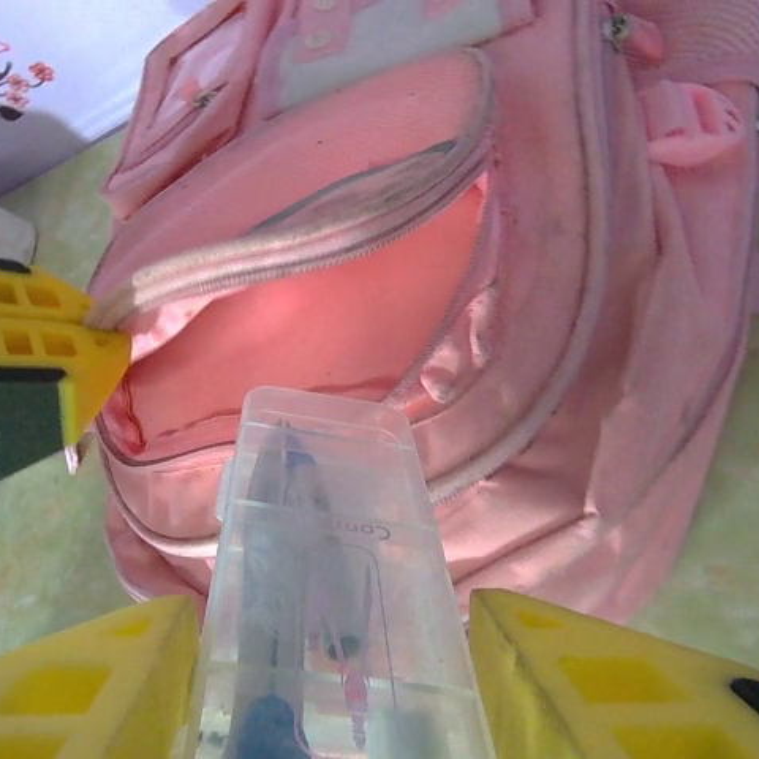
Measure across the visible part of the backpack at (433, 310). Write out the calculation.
Actual size ≈ 20.9 cm
Opposite edges: (94, 310), (748, 310)
Size in pixels = 748 − 94 = 654 px
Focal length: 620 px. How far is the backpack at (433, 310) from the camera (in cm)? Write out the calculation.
Distance from the camera = focal length × actual size ÷ size in pixels = 620 × 20.9 ÷ 654 = 19.8 cm
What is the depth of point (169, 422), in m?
0.261
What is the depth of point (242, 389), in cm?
24.0
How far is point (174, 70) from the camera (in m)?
0.391
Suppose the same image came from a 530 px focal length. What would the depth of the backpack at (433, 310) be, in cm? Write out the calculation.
Distance from the camera = focal length × actual size ÷ size in pixels = 530 × 20.9 ÷ 654 = 16.9 cm
